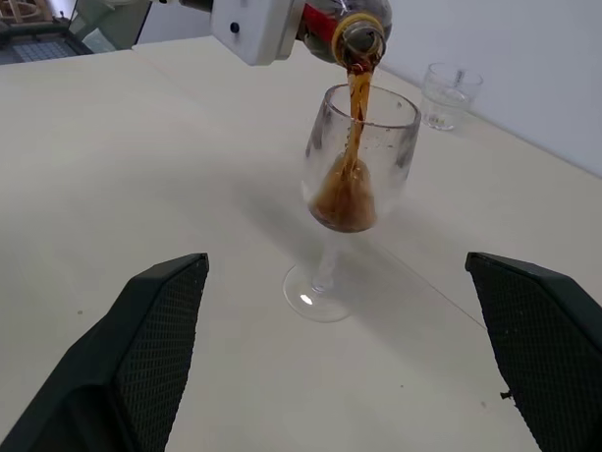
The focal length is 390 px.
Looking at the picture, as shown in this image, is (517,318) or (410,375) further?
(410,375)

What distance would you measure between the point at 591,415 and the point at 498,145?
643mm

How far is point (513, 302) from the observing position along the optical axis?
8.3 cm

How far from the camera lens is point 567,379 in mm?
67

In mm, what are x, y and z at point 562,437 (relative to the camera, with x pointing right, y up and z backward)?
(46, -37, -68)

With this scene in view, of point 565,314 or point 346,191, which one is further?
point 346,191

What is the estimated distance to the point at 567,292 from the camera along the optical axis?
0.237 feet

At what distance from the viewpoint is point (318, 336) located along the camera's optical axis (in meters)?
0.321

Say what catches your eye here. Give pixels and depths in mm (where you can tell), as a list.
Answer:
- tipped bottle [345, 26]: 219 mm
- wine glass [362, 159]
- short clear tumbler [451, 93]

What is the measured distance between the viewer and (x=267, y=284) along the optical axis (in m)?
0.351

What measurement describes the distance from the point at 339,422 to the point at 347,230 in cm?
13.5

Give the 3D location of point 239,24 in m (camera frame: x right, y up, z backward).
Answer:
(-0.034, 0.112, -0.213)

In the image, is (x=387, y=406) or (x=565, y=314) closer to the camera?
(x=565, y=314)

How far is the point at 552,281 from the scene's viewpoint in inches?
2.95

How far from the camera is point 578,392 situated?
64mm

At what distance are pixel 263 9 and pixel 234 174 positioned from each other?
0.902 ft

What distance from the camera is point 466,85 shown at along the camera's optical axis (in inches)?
23.73

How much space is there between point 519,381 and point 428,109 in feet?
1.990
